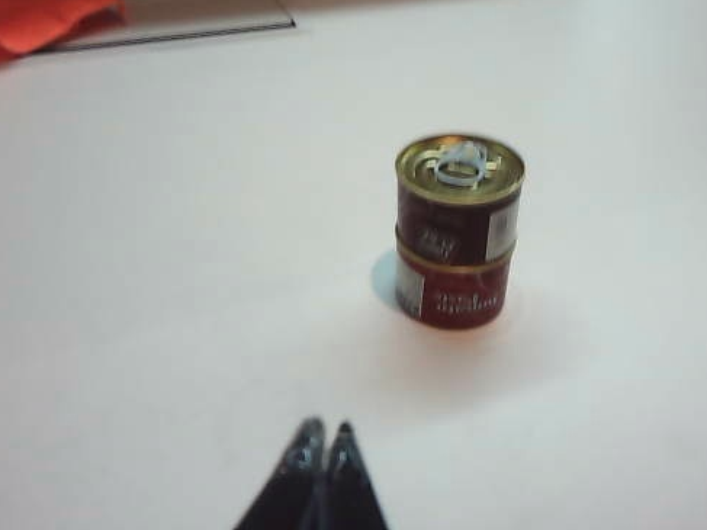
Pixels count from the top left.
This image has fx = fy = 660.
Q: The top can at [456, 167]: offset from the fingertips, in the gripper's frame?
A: right: 3.4 cm, then down: 4.8 cm, then forward: 17.9 cm
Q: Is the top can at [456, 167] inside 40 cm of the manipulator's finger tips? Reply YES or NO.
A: YES
